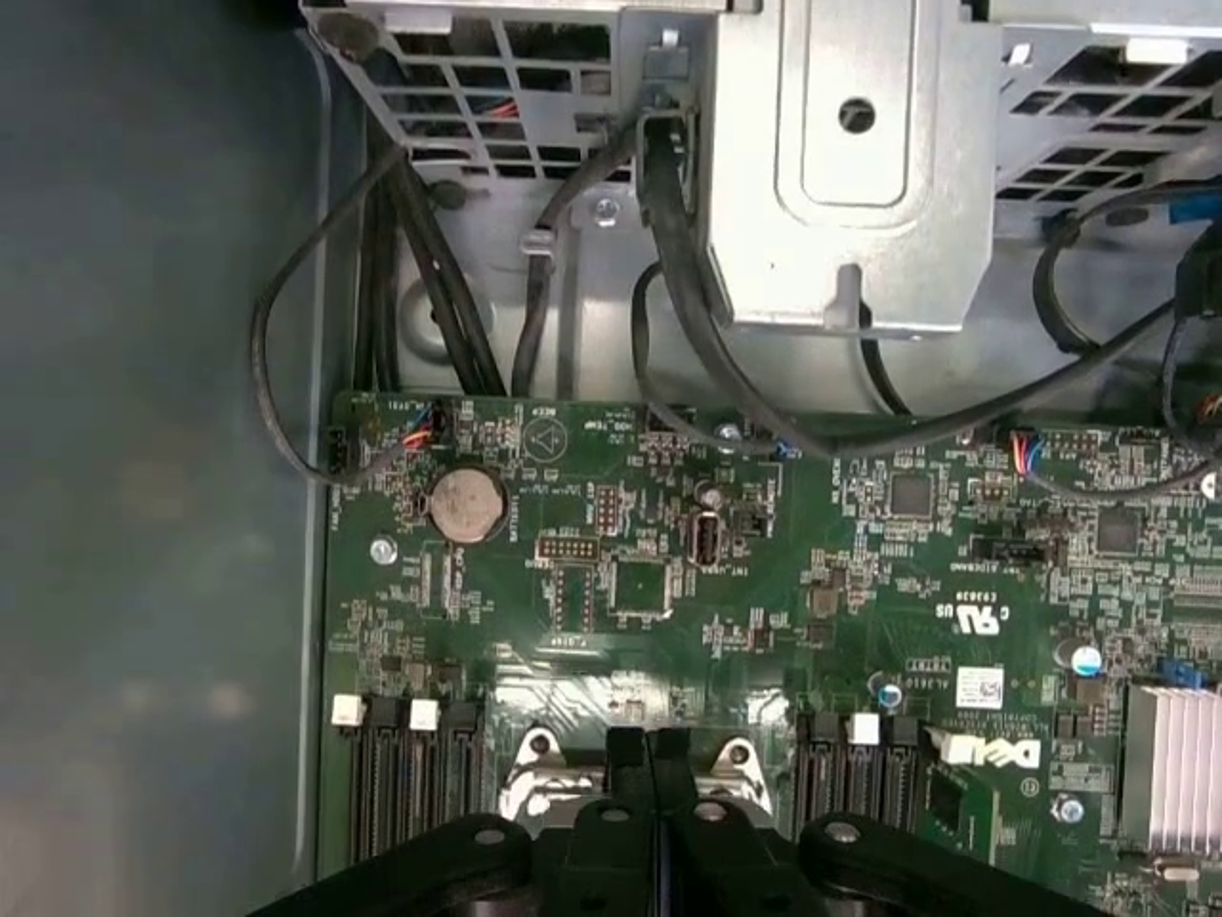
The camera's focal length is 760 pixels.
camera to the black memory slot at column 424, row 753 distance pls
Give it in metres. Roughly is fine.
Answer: 0.21
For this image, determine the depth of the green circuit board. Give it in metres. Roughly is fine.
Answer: 0.21
